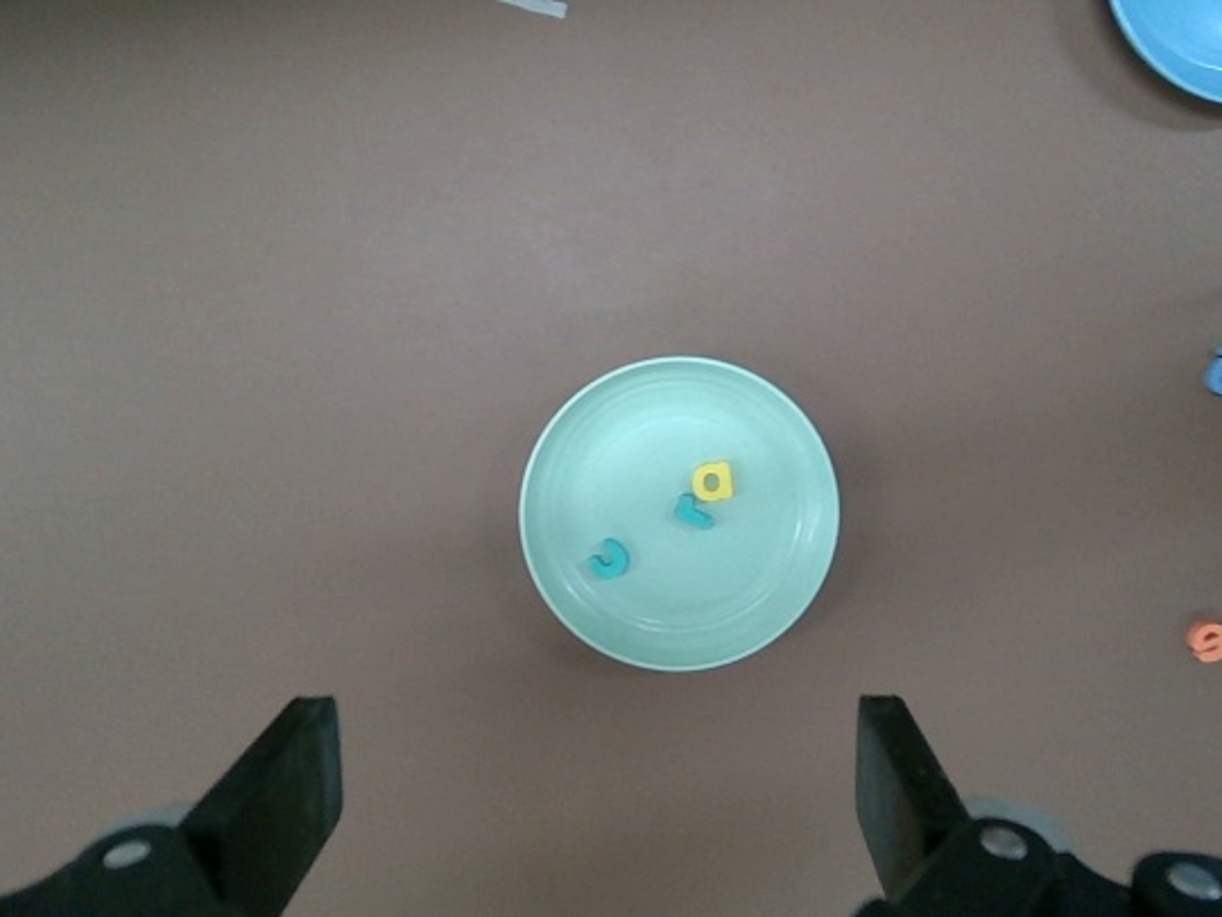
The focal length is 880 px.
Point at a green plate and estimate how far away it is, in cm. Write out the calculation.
Position in the image: (707, 594)
Opposite edges: (521, 513), (838, 513)
Span in the image = 838 − 521 = 317 px
Actual span ≈ 19.6 cm
Distance from the camera = focal length × actual span ÷ span in the image = 880 × 19.6 ÷ 317 = 54.4 cm
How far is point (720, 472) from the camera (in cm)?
55.5
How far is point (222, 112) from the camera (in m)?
0.54
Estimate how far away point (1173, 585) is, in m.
0.58
